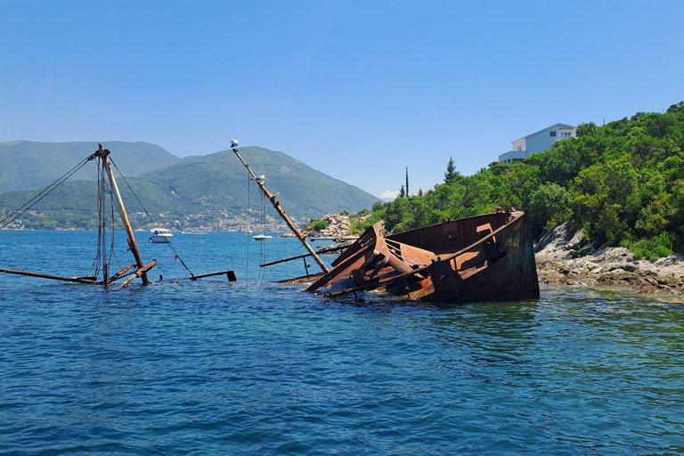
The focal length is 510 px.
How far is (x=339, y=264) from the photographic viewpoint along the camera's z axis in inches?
1086

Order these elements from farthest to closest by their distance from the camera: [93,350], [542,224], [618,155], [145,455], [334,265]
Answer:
[618,155] > [542,224] > [334,265] > [93,350] > [145,455]

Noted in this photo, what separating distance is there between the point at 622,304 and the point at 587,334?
714 centimetres

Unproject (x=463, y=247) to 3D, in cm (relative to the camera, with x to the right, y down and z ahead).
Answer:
(647, 102, 2700)

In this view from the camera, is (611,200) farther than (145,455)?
Yes

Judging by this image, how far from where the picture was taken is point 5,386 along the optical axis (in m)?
12.2

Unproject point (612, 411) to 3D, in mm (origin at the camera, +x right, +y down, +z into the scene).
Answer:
(5329, 3626, 10008)

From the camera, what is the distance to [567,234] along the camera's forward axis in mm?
39312

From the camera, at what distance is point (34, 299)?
27.6 m

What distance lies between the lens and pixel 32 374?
1324cm

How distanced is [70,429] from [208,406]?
255 cm

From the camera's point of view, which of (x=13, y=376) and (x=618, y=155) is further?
(x=618, y=155)

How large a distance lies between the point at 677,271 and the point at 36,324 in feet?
102

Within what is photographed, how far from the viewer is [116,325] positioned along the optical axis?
2014 cm

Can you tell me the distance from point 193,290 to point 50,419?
73.5 feet

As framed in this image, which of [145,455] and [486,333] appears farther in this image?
[486,333]

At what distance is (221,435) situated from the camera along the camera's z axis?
920 cm

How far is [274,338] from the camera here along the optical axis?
17359 mm

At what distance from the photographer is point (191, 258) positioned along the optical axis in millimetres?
76875

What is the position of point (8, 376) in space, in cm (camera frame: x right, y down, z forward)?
(-857, 381, 1304)

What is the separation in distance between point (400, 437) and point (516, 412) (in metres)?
2.66

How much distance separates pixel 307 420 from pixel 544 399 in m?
5.06

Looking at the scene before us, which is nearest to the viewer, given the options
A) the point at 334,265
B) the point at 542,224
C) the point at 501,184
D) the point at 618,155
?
the point at 334,265
